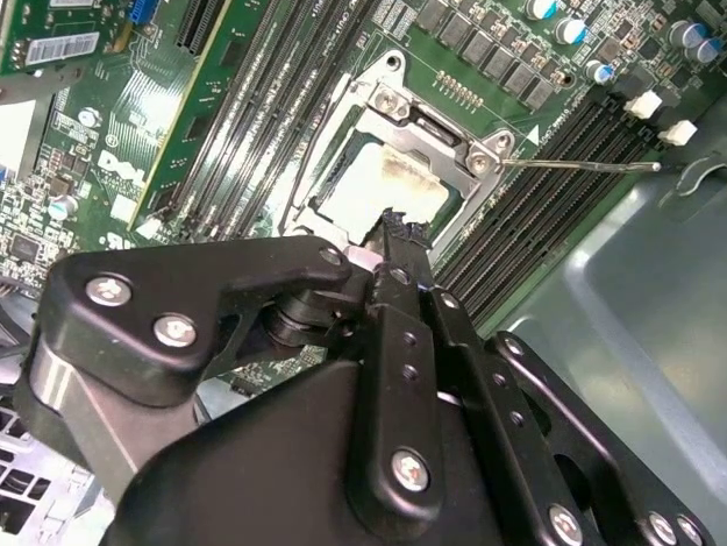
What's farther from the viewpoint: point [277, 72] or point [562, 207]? Point [562, 207] is more distant.
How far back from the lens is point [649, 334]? I'd estimate 16.8 centimeters.
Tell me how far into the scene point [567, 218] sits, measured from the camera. Estimated at 20.8 centimeters.
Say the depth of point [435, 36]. It's roughly 17.0 centimeters from the lens.
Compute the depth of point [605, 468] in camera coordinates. Roughly 9.2 centimeters from the viewpoint.
